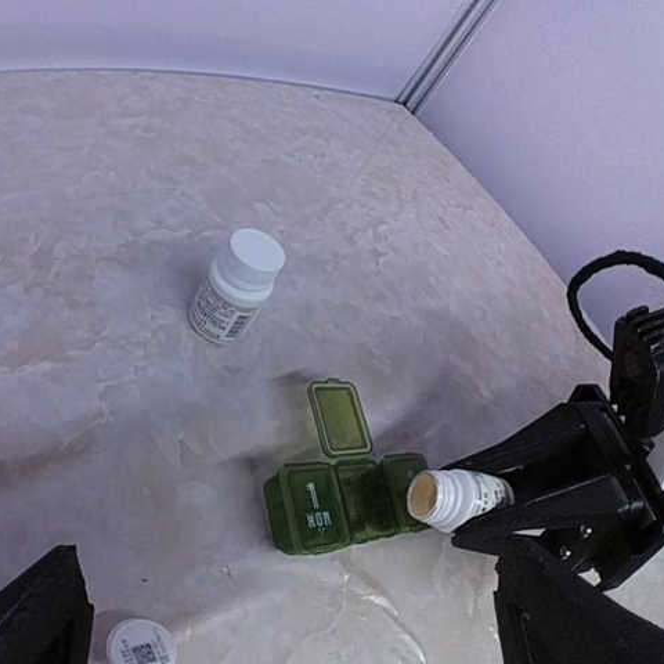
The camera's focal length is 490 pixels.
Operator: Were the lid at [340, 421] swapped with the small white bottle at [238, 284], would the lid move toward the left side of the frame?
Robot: yes
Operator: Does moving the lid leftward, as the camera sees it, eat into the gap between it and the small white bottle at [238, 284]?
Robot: yes
